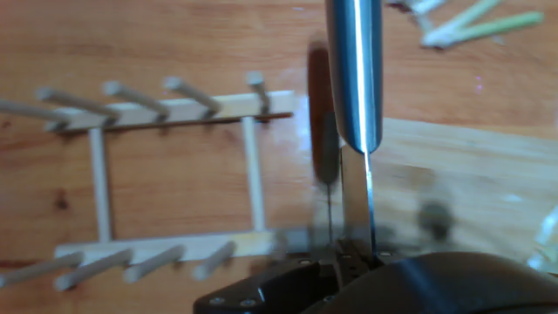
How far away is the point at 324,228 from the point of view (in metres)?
0.320

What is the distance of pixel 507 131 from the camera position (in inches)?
13.06

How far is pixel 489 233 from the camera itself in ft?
1.029

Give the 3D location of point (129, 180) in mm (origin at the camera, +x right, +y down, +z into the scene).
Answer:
(-136, 20, 348)

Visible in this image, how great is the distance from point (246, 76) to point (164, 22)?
0.088 metres

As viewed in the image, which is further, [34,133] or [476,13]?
[34,133]

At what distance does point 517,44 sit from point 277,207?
0.805ft

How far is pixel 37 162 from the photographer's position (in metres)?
0.352

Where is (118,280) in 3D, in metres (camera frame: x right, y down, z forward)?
(-0.145, 0.106, 0.346)

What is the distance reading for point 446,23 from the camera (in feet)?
1.105

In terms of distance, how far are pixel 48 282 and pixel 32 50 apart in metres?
0.207

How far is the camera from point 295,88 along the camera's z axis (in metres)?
0.343

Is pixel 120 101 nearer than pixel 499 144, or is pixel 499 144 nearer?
pixel 499 144

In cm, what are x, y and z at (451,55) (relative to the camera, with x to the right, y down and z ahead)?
(14.2, -8.8, 33.7)

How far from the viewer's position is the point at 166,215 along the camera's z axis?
34.5cm

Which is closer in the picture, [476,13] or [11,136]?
[476,13]

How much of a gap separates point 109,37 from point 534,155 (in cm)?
37.1

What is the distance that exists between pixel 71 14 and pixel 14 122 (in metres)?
0.109

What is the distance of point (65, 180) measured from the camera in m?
0.350

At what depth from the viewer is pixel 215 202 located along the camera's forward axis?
0.343 meters

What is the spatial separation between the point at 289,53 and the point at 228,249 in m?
0.173
